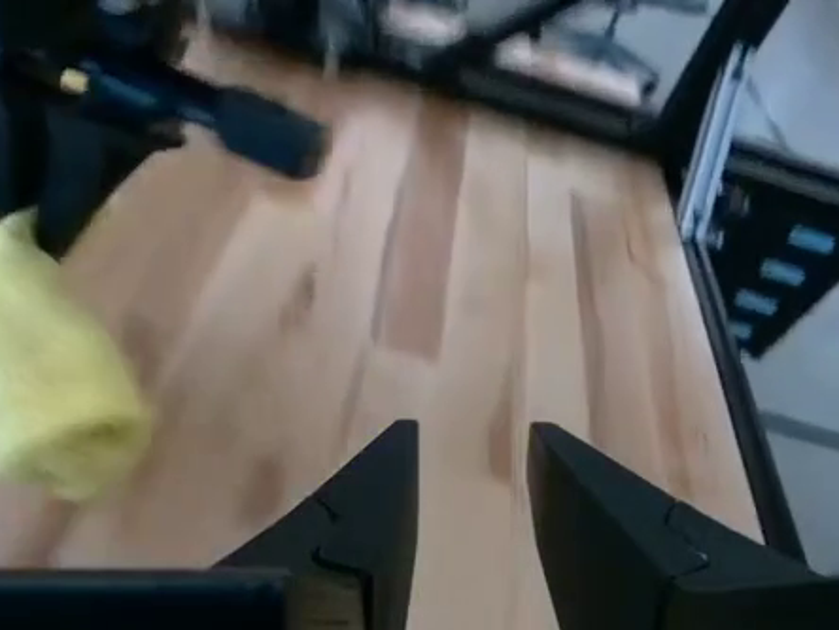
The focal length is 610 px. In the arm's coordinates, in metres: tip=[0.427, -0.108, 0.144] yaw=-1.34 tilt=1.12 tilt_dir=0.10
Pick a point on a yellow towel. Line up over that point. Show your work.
Yellow towel: pixel (42, 375)
Where the gripper would land: below the image
Offset right in the image ≈ -0.119 m
Offset up in the image ≈ 0.068 m
Image right, in the arm's axes = (cos(yaw), sin(yaw)) = (cos(-1.34), sin(-1.34)) = (0.229, -0.973)
Image up, in the arm's axes = (-sin(yaw), cos(yaw)) = (0.973, 0.229)
Move = offset right * image right + offset up * image up = -0.119 * (0.229, -0.973) + 0.068 * (0.973, 0.229) = (0.039, 0.131) m
New position = tip + move = (0.427, -0.108) + (0.039, 0.131) = (0.466, 0.023) m
Distance to move = sqrt(0.039^2 + 0.131^2) = 0.137 m
Lined up already (within 0.02 m)? 0.137 >= 0.02, so no
